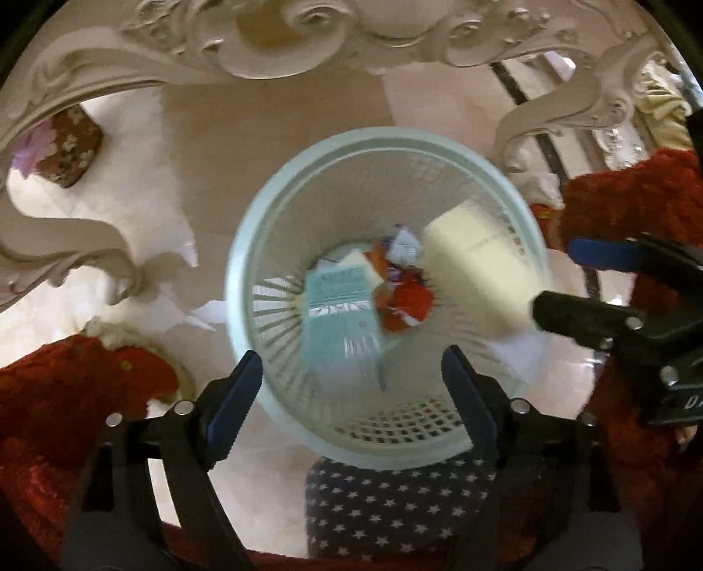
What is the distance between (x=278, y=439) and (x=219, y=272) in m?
0.279

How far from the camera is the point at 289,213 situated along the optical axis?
0.178 metres

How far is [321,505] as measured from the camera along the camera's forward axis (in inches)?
7.10

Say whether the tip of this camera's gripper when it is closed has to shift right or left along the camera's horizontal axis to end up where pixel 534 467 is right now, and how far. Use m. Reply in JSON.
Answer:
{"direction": "right", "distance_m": 0.048}

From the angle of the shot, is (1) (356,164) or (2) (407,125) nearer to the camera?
(1) (356,164)

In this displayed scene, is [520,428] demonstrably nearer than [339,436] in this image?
Yes

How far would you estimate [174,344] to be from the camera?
344mm

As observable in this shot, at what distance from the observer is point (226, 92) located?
14.71 inches

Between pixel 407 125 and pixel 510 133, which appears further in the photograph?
pixel 407 125

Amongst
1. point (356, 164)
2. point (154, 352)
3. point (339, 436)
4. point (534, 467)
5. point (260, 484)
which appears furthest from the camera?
point (260, 484)

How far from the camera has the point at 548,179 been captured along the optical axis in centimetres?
38.1

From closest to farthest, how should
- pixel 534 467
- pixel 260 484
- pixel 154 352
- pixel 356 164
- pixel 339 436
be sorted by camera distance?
pixel 534 467 < pixel 339 436 < pixel 356 164 < pixel 154 352 < pixel 260 484

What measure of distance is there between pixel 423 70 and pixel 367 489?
0.721 metres

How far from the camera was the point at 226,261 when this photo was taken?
14.40 inches

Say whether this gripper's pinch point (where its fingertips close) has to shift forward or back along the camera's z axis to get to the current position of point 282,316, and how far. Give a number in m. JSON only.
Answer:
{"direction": "forward", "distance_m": 0.082}

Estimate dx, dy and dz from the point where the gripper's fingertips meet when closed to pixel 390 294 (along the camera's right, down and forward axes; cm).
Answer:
(4.9, -2.4, 20.4)

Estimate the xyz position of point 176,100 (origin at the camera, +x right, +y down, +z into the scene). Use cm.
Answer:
(-34.6, -36.5, 35.5)

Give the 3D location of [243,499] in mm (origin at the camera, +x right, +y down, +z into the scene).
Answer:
(-196, 390, 346)

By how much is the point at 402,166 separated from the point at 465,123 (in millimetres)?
389

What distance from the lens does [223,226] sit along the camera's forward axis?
1.204 ft

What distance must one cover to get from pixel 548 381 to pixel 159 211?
0.812 metres

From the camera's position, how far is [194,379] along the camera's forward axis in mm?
347

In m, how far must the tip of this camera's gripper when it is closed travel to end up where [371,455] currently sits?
0.082

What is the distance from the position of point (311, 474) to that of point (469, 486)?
0.561ft

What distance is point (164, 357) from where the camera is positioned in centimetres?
32.7

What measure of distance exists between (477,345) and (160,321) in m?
0.431

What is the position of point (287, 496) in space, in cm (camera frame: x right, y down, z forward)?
(-11.4, 37.8, 36.6)
